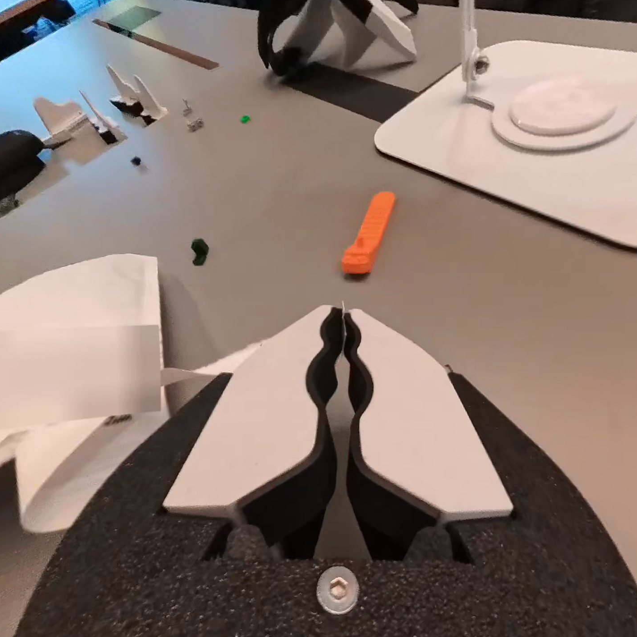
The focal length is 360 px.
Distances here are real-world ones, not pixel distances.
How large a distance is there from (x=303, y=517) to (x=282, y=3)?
453 mm

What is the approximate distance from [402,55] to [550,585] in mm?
420

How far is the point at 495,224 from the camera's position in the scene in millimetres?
211

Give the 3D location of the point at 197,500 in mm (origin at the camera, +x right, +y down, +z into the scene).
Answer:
(-21, 33, 64)

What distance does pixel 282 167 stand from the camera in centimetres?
31.9

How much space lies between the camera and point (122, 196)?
1.241 ft

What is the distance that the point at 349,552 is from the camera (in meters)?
0.137

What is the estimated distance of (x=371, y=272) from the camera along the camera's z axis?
21.9 centimetres

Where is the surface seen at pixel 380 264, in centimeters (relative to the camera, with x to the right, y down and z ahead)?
(3.9, -3.2, 22.1)

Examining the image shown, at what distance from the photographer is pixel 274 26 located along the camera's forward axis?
38.4 cm

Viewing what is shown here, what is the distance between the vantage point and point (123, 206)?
364 millimetres

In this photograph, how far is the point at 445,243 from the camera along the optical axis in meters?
0.215

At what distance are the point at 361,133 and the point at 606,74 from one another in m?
0.176

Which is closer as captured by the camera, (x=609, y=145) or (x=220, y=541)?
(x=220, y=541)

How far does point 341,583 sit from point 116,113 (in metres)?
0.754

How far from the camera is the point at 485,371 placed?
0.162m

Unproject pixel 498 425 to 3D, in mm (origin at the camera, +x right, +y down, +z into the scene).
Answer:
(40, 24, 76)

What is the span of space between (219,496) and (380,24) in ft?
1.338

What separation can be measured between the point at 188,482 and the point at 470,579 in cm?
5.0

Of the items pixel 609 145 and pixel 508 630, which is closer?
pixel 508 630
